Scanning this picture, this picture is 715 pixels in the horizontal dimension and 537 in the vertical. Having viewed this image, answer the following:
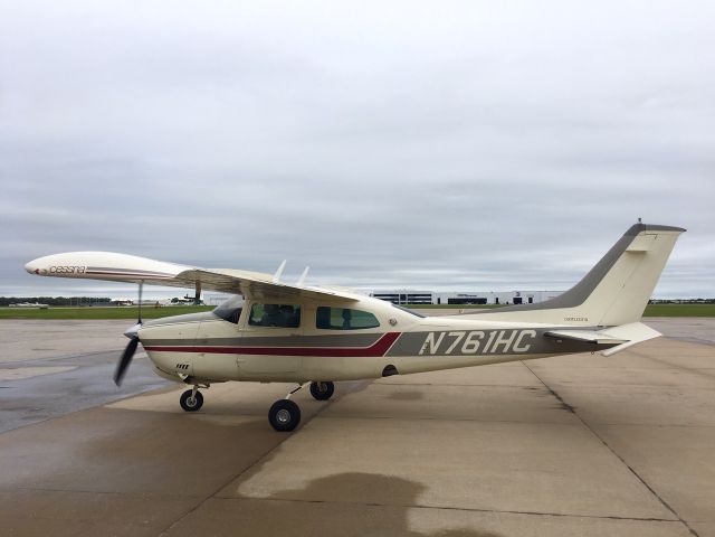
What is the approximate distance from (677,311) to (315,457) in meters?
77.6

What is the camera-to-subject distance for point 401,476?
614cm

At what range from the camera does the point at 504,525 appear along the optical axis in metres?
4.79

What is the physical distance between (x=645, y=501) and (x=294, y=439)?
4488 millimetres

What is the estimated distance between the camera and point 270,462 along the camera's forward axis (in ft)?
21.9

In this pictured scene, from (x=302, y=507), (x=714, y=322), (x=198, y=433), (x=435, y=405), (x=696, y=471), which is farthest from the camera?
(x=714, y=322)

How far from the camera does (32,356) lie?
61.4 ft

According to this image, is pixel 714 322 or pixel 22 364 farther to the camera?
pixel 714 322

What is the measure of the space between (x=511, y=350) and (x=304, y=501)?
15.7 feet

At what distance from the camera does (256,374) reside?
915cm

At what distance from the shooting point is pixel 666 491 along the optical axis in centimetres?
566

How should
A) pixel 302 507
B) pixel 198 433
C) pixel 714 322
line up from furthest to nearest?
pixel 714 322 → pixel 198 433 → pixel 302 507

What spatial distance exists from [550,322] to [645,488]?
3656 mm

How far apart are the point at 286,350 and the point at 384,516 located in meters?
4.41

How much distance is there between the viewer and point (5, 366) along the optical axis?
627 inches

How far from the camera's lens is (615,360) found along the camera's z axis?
57.9ft

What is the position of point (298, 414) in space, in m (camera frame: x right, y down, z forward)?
(-0.89, 2.22, 8.30)

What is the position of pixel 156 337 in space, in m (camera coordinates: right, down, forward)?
(-3.45, 1.18, 9.41)

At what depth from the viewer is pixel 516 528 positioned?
4715 mm

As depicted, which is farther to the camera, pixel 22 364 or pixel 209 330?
pixel 22 364

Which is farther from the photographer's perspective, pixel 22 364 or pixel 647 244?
pixel 22 364

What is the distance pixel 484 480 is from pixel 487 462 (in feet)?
2.21

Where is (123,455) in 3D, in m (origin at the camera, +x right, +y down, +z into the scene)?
(-2.98, 2.38, 6.95)
